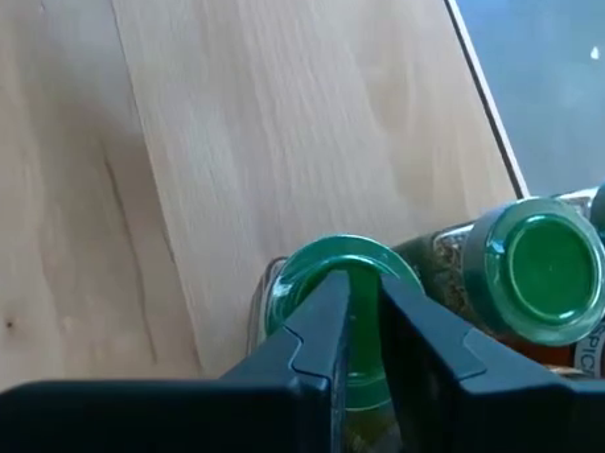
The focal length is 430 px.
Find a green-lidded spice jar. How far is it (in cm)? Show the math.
Pixel: (514, 267)
Edges: (487, 215), (534, 342)
Apparent size = sqrt((534 - 487)^2 + (342 - 215)^2) = 135 px
True size ≈ 3.9 cm
Depth = focal length * true size / apparent size = 430 * 3.9 / 135 = 12.4 cm
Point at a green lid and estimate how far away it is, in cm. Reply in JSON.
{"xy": [352, 254], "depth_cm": 11.1}
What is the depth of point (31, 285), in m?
0.228
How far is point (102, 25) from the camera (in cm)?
26.5
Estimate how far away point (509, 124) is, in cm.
129.1
